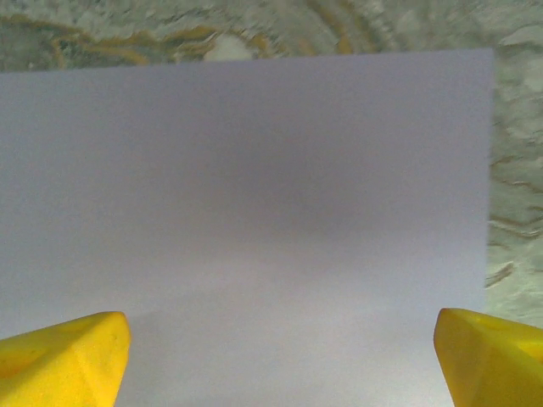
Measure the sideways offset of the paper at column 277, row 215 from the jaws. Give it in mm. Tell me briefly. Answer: It comes to 1 mm left.
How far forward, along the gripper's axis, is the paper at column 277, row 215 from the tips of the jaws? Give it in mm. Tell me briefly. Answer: Looks like 44 mm.
